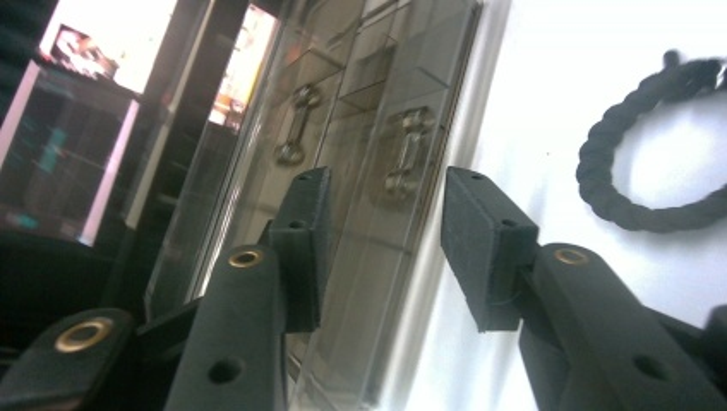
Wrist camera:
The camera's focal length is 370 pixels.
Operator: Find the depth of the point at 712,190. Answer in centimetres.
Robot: 10.7 cm
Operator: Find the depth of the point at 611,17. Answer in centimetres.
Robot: 15.0 cm
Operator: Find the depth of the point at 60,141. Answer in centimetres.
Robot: 122.4 cm
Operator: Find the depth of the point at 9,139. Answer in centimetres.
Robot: 117.8 cm
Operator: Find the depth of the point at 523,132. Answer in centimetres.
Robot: 16.7 cm
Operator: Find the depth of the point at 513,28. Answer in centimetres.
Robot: 19.3 cm
